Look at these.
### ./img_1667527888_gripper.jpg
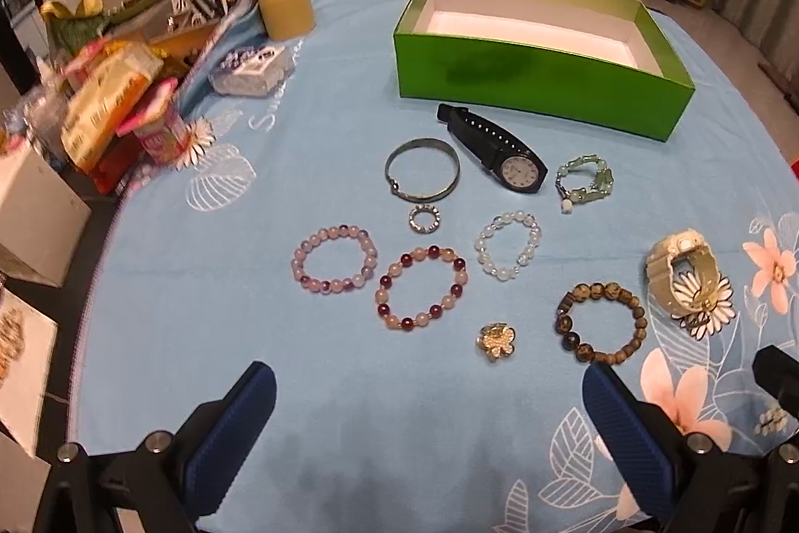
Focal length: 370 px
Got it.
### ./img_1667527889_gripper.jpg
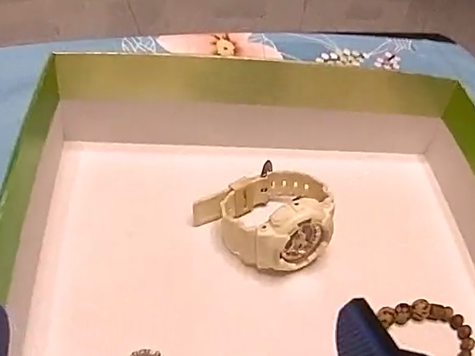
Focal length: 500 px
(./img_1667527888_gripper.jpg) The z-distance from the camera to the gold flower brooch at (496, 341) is 0.214 meters.
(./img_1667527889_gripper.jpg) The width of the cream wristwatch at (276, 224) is 0.066 meters.
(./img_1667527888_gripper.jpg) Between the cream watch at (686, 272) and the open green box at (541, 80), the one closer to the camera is the cream watch.
